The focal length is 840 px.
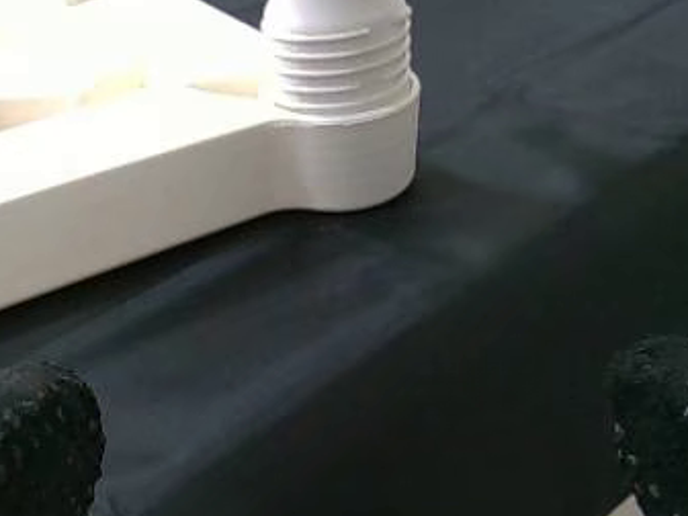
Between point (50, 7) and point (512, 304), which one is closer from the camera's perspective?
point (512, 304)

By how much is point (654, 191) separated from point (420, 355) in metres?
0.132

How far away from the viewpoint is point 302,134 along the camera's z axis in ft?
0.896

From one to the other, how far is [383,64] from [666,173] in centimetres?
12.6

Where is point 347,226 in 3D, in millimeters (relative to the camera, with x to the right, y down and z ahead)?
(1, -11, 285)

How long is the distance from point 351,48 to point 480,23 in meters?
0.228

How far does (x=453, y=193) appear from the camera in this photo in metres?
0.305

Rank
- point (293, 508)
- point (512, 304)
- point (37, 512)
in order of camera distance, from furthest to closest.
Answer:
point (512, 304) → point (293, 508) → point (37, 512)

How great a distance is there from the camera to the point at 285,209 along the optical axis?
0.293 metres

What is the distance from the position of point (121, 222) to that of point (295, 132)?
6.4cm

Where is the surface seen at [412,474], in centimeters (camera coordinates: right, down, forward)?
(1.9, 6.1, 23.0)

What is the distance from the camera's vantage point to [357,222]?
0.287 m

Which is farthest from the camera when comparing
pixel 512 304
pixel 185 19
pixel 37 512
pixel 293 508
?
pixel 185 19

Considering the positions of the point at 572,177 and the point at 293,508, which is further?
the point at 572,177

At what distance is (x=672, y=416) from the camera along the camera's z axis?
8.6 centimetres

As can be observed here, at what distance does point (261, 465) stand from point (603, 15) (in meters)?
0.361

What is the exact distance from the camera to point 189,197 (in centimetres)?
26.7

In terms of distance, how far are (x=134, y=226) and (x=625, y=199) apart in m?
0.174

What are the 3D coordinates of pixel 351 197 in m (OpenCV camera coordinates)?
(0.002, -0.020, 0.286)

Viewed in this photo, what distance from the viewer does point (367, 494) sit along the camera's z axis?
0.720ft

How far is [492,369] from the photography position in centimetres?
25.1

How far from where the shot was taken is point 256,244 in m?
0.276
